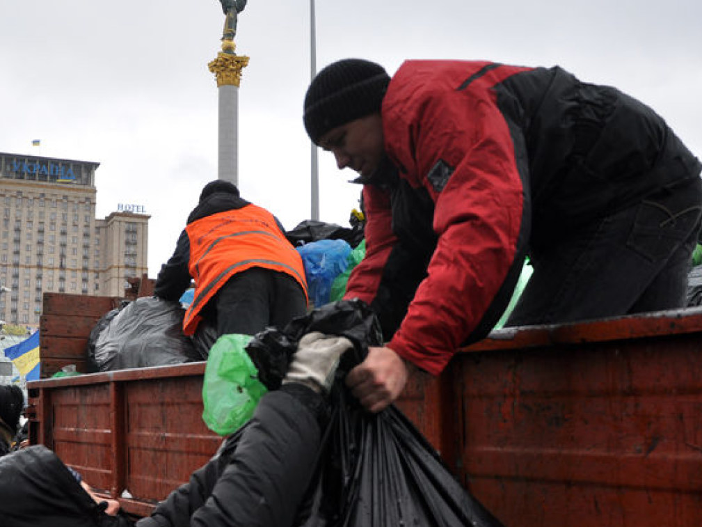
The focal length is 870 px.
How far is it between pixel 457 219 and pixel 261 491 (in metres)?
0.67

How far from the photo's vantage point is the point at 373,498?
1.73 metres

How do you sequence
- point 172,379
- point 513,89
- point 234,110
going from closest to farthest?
point 513,89, point 172,379, point 234,110

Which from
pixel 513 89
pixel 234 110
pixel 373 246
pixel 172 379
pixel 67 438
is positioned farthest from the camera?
pixel 234 110

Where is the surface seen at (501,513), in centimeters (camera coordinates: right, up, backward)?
(35, -58, -203)

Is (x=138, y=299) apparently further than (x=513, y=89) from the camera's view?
Yes

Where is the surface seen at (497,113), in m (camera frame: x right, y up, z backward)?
(0.33, 0.34, -1.94)

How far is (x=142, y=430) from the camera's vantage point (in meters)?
3.77

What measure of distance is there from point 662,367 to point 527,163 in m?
0.53

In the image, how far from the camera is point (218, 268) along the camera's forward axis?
4402 millimetres

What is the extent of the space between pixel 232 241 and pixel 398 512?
2981mm

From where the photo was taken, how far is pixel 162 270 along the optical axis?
531cm

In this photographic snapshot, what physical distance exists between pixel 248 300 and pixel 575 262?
2323 millimetres

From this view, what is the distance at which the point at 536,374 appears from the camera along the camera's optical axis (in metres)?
1.94

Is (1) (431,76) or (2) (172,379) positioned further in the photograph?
(2) (172,379)

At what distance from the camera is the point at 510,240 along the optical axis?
1768 millimetres

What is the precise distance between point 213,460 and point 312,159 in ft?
55.3

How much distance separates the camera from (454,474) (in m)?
2.13

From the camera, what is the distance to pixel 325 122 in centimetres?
221

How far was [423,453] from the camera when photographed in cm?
185

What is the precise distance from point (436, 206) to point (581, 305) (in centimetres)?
56

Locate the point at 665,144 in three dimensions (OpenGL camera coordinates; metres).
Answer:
(0.84, 0.32, -2.30)

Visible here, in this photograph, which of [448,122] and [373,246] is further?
[373,246]
